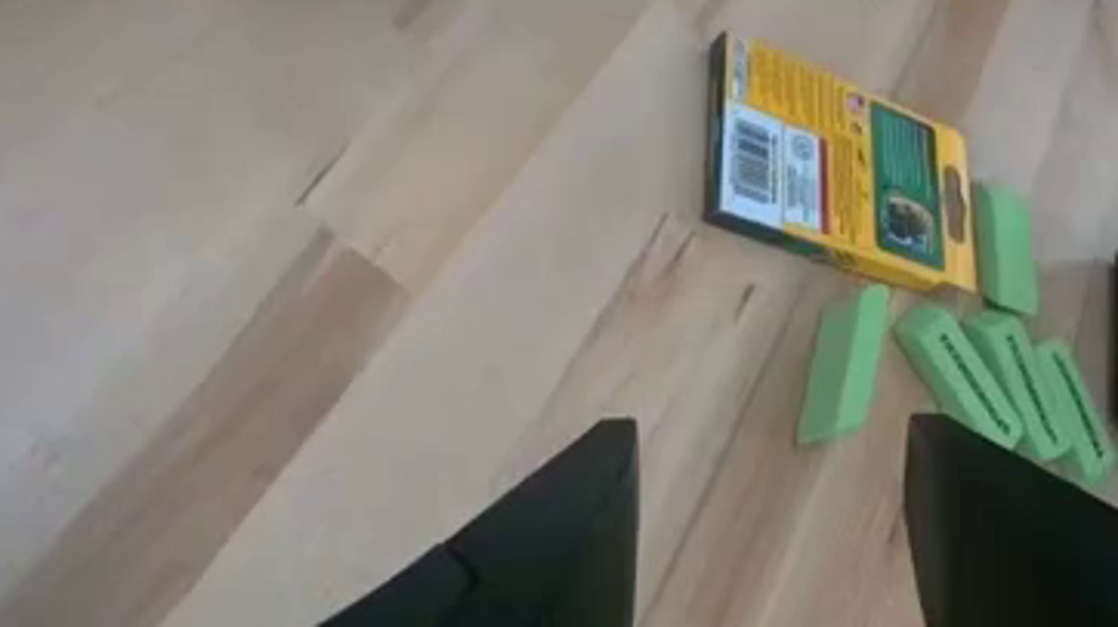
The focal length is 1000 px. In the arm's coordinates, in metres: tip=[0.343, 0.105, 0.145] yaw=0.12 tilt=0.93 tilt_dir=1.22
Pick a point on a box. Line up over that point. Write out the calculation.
Box: at (841, 183)
Where the gripper would land: (386, 619)
Gap right in the picture: about 0.138 m
Gap up in the picture: about 0.155 m
Picture right, in the arm's axes = (cos(yaw), sin(yaw)) = (cos(0.12), sin(0.12)) = (0.993, 0.120)
Picture up, in the arm's axes = (-sin(yaw), cos(yaw)) = (-0.120, 0.993)
Move = gap right * picture right + gap up * picture up = 0.138 * (0.993, 0.120) + 0.155 * (-0.120, 0.993) = (0.118, 0.170) m
Goal = tip + move = (0.343, 0.105) + (0.118, 0.170) = (0.461, 0.275) m
Length of the move = sqrt(0.118^2 + 0.170^2) = 0.207 m
Lined up to begin with (within 0.02 m)? 0.207 >= 0.02, so no
